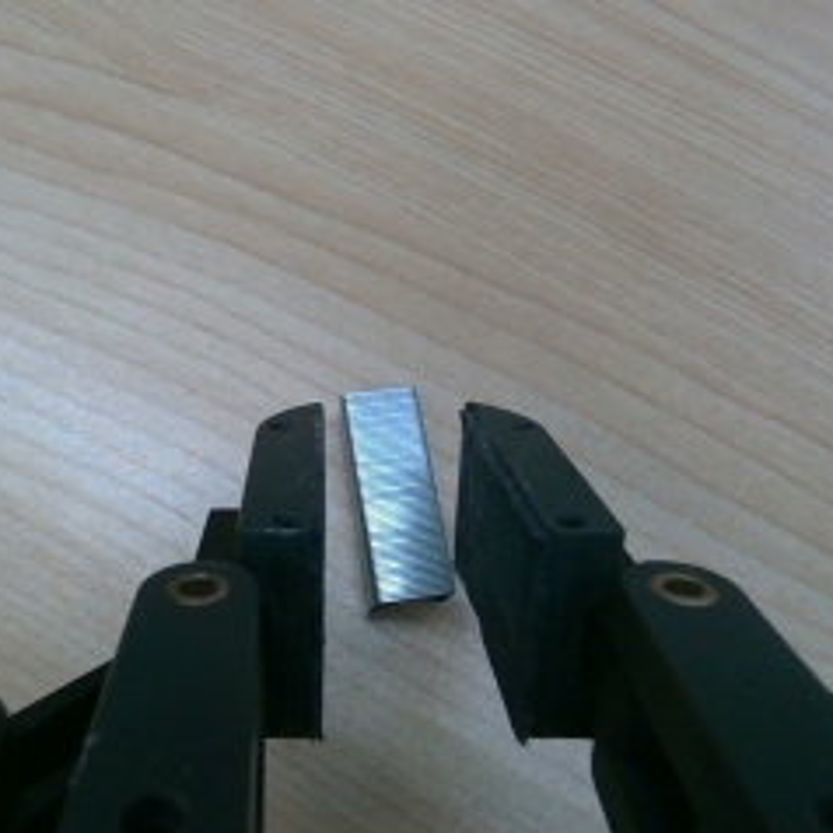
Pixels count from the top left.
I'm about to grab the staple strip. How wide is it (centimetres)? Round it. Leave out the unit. 1
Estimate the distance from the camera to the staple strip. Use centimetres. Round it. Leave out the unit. 11
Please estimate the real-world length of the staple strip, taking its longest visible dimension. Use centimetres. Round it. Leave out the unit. 3
